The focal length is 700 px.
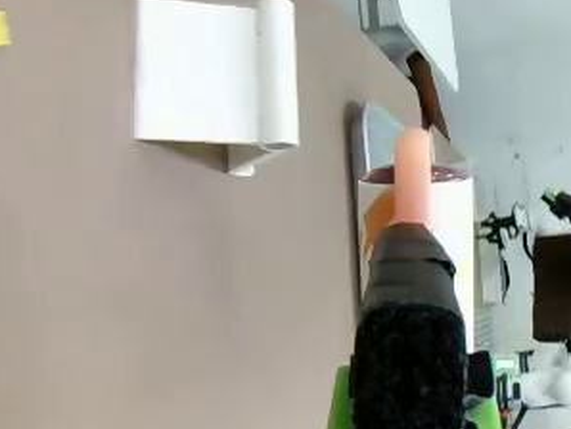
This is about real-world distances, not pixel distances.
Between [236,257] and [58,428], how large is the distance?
0.23 m

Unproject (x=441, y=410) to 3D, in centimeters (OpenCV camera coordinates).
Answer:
(2.5, 3.3, 10.9)

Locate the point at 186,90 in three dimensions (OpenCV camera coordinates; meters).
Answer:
(-0.067, -0.083, 0.462)

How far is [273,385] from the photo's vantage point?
0.58 metres

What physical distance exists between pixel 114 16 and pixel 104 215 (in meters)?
0.13

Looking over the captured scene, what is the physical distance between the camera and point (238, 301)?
551 millimetres

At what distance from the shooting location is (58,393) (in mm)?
360

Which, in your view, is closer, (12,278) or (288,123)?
(12,278)

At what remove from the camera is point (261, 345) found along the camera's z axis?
57.8 centimetres

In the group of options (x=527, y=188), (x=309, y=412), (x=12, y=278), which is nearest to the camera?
(x=12, y=278)

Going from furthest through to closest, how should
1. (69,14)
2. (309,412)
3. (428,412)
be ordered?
(309,412) → (69,14) → (428,412)

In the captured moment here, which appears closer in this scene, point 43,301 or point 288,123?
point 43,301

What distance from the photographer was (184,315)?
19.00 inches

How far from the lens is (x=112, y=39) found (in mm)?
435

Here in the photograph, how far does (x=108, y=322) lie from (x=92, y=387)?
0.04 meters

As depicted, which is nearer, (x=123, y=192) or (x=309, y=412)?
(x=123, y=192)

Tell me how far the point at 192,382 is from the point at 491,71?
341.8 cm

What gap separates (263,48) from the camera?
47.3 centimetres

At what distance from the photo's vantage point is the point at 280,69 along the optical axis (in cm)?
47.1

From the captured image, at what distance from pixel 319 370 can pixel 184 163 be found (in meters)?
0.28

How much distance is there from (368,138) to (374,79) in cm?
13.9

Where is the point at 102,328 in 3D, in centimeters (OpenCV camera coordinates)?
(-10.9, 6.8, 40.1)

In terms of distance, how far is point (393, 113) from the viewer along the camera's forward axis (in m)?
0.99
